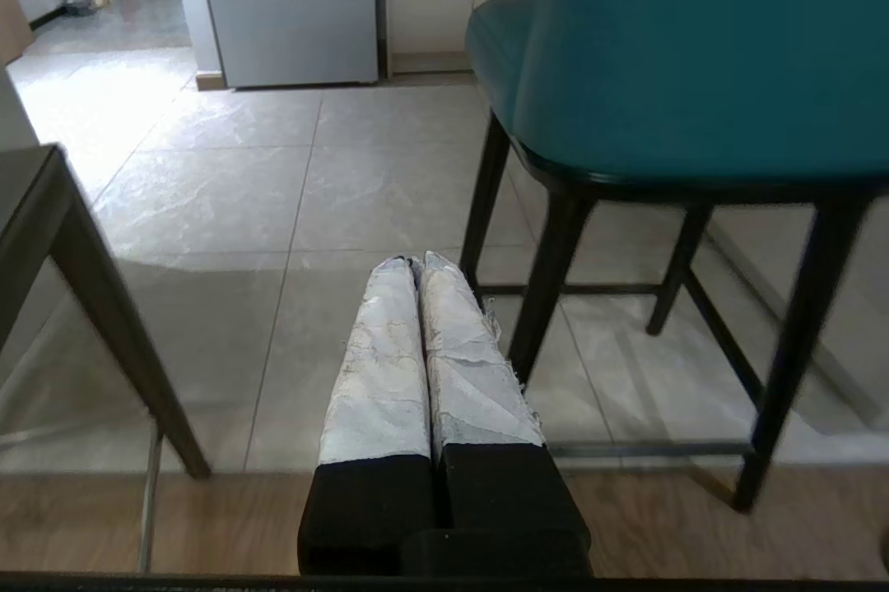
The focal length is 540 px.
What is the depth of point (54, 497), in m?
0.864
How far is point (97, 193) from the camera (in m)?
1.613
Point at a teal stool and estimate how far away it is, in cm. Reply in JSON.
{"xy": [695, 105], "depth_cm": 38.1}
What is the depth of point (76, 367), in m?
1.074
